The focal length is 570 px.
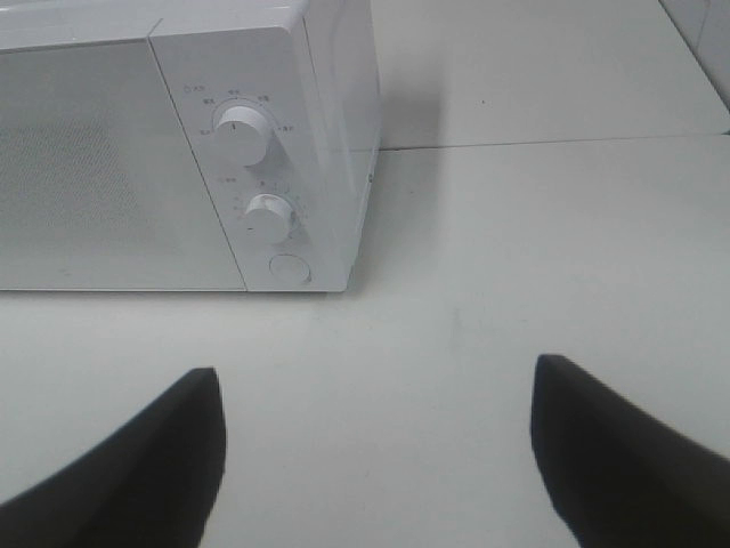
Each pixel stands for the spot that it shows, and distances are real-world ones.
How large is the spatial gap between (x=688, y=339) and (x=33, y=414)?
0.51m

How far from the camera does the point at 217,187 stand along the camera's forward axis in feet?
1.44

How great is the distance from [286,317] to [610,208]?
329 mm

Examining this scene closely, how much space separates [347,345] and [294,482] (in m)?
0.12

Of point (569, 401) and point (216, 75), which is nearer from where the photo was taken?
point (569, 401)

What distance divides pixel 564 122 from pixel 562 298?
276 mm

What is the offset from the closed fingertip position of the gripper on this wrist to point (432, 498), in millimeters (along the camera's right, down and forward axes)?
(43, 127, 250)

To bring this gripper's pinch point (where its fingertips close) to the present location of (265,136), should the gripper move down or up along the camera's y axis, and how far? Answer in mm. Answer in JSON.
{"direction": "up", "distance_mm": 110}

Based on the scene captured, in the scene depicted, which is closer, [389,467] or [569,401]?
[569,401]

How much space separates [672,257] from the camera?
1.657 feet

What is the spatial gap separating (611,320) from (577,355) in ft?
0.16

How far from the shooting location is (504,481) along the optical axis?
1.228ft

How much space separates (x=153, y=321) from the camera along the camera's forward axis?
50.6 centimetres

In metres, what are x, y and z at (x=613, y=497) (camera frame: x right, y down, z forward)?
(0.035, 0.035, 0.081)

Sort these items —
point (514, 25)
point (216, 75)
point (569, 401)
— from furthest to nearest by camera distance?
1. point (514, 25)
2. point (216, 75)
3. point (569, 401)

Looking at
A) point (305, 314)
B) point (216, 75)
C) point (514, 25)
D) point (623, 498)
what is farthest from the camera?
point (514, 25)

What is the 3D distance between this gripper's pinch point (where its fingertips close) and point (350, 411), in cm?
31.3

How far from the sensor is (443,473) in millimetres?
382

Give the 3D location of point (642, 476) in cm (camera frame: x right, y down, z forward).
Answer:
(4.0, 3.2, 8.2)

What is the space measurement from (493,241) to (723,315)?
0.19 metres

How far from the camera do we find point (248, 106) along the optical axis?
381 mm

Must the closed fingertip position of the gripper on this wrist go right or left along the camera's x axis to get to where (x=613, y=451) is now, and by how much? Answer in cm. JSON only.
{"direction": "right", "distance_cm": 3.8}

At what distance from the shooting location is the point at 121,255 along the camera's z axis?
1.655 feet

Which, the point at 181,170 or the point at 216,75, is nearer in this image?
the point at 216,75

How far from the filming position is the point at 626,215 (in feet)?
1.80

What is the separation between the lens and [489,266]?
51.6 centimetres

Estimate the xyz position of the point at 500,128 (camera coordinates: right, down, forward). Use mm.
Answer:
(159, -147, 675)
